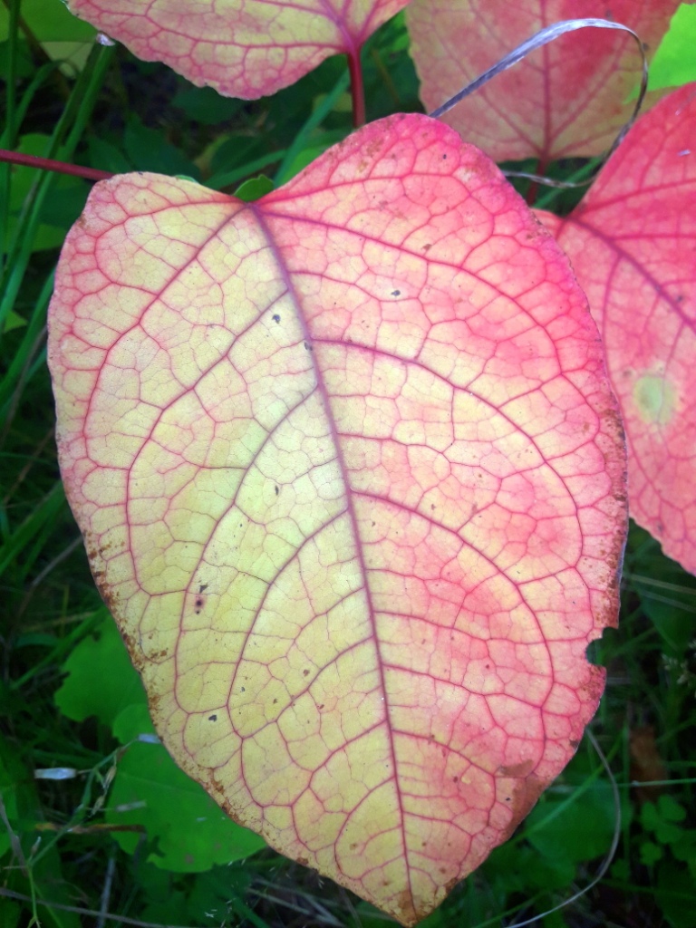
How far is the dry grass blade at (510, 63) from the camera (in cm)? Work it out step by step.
Opposite edges: (622, 23), (503, 175)
True size ≈ 6.4 cm
Apparent size = √((622 − 503)² + (175 − 23)²) = 193 px
Focal length ≈ 750 px
Depth = focal length × true size / apparent size = 750 × 6.4 / 193 = 24.9 cm
